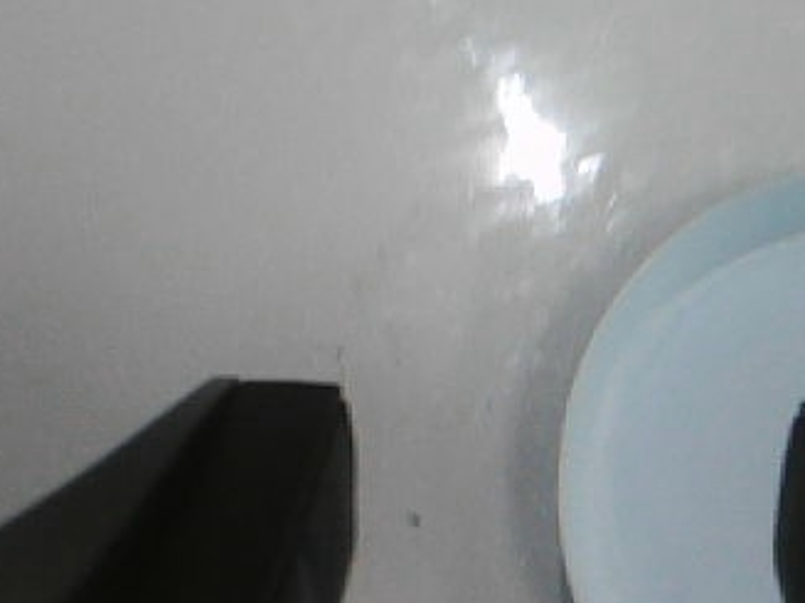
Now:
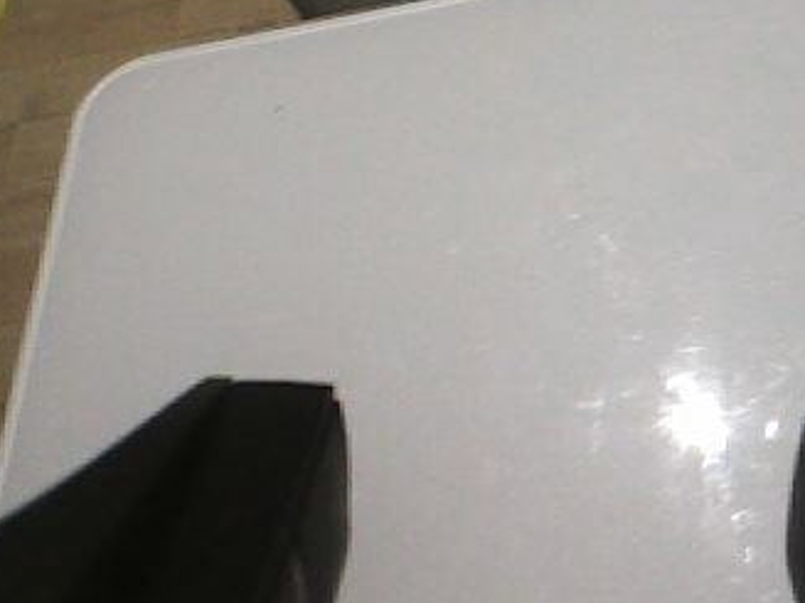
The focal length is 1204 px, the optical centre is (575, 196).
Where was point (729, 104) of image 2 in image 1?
out of view
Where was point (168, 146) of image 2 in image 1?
out of view
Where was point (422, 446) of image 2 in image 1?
out of view
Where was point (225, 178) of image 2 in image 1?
out of view
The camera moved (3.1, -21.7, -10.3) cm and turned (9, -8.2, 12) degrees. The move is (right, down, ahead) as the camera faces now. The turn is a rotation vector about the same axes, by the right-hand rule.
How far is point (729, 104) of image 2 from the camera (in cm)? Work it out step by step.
Match in image 1: out of view, so can't triangulate
Depth ≈ 65.8 cm
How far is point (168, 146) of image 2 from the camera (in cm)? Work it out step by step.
Match in image 1: out of view, so can't triangulate
Depth ≈ 73.9 cm
